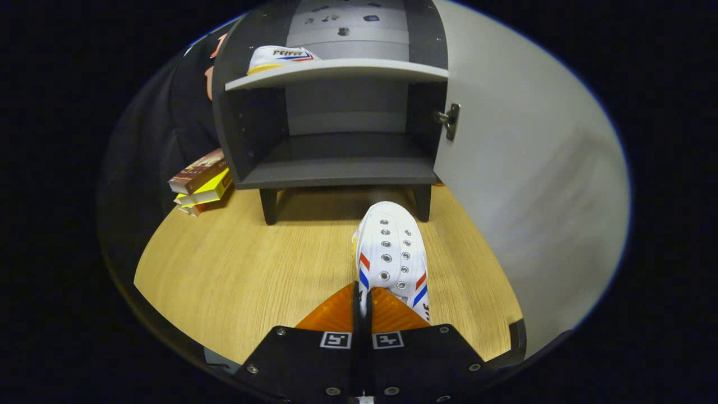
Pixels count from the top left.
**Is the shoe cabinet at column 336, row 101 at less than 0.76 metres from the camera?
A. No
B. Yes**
B

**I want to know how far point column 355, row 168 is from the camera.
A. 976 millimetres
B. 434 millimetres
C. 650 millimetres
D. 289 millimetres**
D

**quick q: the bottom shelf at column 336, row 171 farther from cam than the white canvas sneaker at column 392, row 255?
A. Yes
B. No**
A

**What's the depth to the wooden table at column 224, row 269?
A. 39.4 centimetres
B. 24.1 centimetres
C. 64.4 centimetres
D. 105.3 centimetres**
B

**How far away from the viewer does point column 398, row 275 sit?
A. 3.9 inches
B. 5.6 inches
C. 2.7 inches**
B

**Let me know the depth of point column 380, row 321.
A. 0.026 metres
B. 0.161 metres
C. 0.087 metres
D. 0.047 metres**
C

